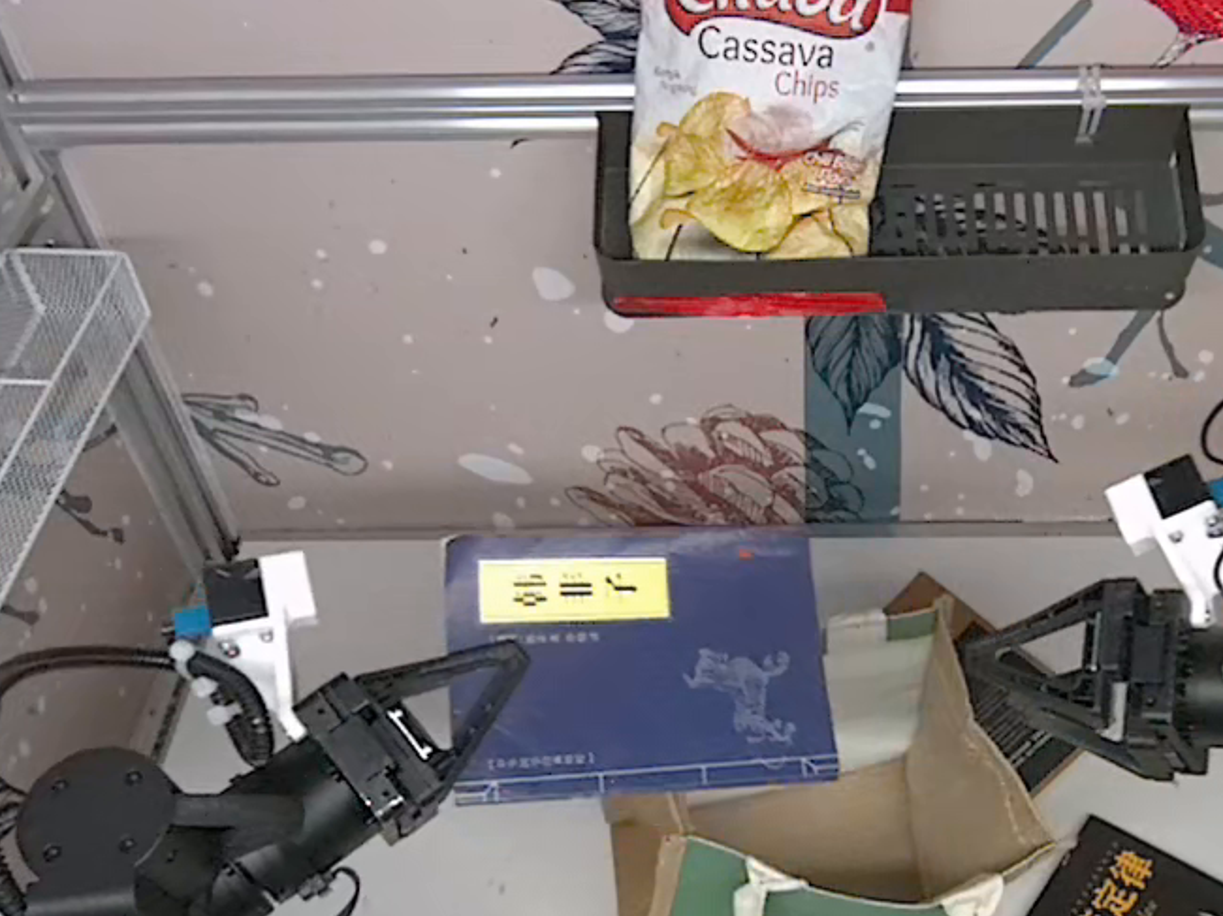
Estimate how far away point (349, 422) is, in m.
1.195
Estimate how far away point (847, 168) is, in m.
0.880
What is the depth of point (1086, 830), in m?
1.013
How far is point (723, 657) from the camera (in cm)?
68.1
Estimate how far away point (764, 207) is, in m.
0.878
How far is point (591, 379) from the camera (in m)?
1.160
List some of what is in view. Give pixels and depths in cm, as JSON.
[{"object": "black wire basket shelf", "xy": [981, 207], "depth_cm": 108.7}, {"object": "red Chuba cassava chips bag", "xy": [764, 93], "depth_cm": 86.3}]
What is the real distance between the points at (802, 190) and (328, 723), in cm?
48.0
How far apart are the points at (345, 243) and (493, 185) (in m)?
0.135
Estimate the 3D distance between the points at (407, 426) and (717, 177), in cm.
43.3
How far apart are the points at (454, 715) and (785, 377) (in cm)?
59.5
